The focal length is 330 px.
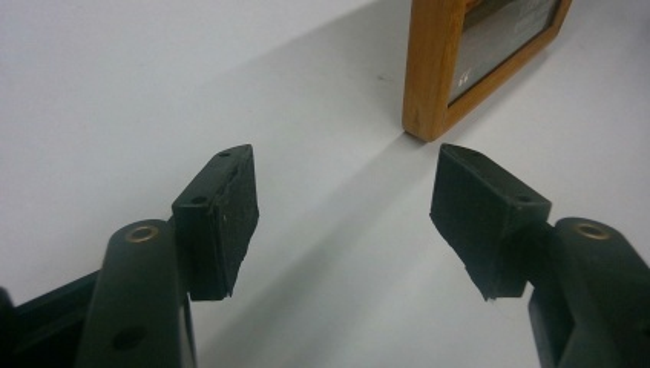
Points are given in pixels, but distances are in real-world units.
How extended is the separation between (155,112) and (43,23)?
0.08m

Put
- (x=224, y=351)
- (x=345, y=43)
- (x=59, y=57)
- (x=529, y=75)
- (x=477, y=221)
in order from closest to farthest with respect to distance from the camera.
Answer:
(x=477, y=221) < (x=224, y=351) < (x=59, y=57) < (x=345, y=43) < (x=529, y=75)

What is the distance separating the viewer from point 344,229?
0.16 metres

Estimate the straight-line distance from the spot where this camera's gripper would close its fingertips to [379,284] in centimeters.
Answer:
6.9

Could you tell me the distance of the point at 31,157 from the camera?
0.471 ft

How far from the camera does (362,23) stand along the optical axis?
23.5 centimetres

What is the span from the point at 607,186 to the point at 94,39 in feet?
1.05

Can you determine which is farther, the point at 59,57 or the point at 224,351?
the point at 59,57

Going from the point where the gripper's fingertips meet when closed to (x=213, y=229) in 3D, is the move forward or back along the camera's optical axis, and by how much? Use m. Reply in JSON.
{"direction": "back", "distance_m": 0.034}

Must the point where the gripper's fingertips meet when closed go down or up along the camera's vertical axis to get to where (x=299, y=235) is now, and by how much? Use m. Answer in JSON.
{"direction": "down", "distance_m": 0.028}

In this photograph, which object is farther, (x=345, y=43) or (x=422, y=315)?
(x=345, y=43)

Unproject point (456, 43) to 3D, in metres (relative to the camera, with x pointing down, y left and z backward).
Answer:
(-0.065, -0.061, -0.154)

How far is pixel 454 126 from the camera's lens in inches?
8.17

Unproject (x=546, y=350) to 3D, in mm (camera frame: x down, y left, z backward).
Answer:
(32, -43, -64)

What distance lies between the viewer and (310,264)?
14.9 centimetres

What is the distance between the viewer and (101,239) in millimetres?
134

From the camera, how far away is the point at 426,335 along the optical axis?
14.5 centimetres

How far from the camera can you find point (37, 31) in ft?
0.57

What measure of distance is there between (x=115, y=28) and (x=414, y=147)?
183mm

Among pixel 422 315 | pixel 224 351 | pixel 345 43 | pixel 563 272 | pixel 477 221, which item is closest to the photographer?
pixel 563 272

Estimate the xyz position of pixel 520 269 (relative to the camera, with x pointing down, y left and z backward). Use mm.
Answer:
(20, -46, -78)

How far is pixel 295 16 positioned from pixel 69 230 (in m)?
0.18

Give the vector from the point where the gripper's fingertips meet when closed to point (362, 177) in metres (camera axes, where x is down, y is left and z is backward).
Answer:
(0.001, -0.015, -0.068)

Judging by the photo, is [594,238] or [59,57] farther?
[59,57]

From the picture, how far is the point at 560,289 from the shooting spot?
6.2 centimetres

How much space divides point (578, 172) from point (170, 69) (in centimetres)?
25.6
